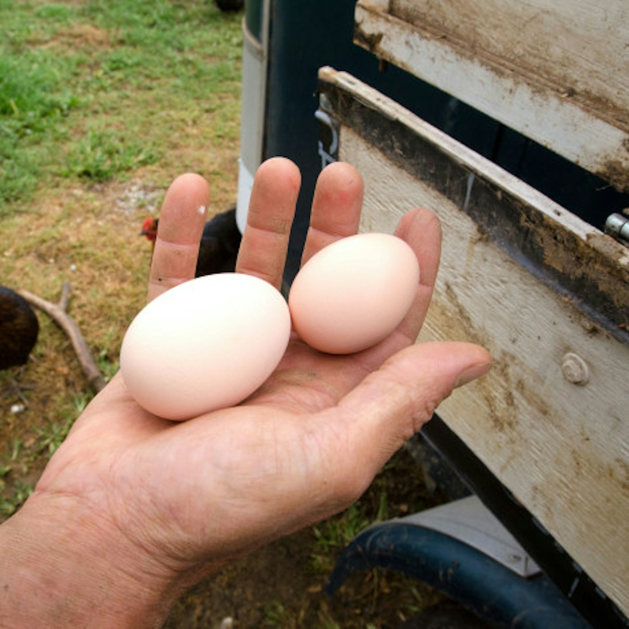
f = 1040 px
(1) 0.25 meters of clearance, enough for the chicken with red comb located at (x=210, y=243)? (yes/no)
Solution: Yes.
